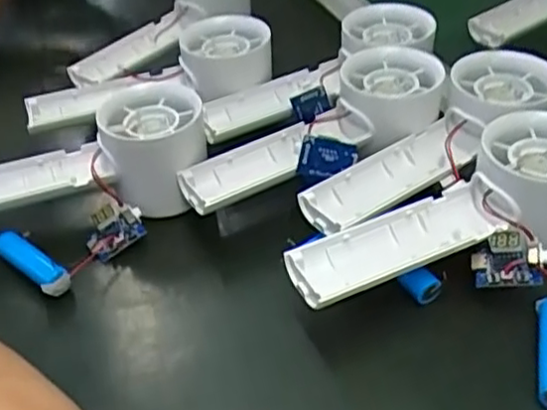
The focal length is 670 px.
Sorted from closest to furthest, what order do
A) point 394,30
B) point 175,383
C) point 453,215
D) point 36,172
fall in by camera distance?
point 175,383, point 453,215, point 36,172, point 394,30

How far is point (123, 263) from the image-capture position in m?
0.357

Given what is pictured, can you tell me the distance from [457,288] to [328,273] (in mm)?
62

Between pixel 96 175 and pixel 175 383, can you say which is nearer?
pixel 175 383

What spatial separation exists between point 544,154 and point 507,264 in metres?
0.066

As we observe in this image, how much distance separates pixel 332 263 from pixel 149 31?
27.1 centimetres

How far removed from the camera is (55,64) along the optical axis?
1.771 feet

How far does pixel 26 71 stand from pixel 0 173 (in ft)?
0.807

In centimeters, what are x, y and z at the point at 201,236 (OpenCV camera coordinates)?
(-4.1, 1.8, 37.9)

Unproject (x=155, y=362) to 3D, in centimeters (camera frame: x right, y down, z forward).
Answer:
(-5.3, 7.1, 30.1)

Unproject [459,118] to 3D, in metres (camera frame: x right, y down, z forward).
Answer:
(0.102, -0.048, 0.377)

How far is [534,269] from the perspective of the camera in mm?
305

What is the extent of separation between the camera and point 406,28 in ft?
1.458

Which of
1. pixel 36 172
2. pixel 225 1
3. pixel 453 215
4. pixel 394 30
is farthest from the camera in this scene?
pixel 225 1

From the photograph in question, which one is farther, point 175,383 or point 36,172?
point 36,172

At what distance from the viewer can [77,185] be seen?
358 millimetres

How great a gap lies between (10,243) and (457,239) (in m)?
0.224

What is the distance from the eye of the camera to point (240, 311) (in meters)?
0.319

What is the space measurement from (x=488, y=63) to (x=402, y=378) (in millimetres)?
193

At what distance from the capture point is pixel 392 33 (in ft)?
1.475

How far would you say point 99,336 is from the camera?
307mm

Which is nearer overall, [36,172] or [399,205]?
[399,205]

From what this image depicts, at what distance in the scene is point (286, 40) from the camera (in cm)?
68.6
